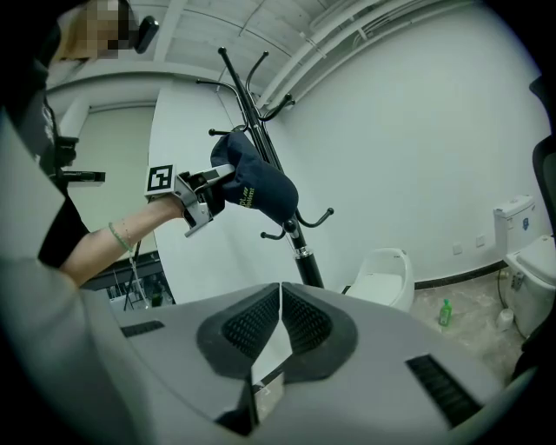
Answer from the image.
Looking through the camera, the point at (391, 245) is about 44.6 inches away.
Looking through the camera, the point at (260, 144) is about 13.3 inches away.
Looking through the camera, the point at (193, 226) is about 8.8 inches away.
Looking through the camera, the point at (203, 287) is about 24.5 inches away.
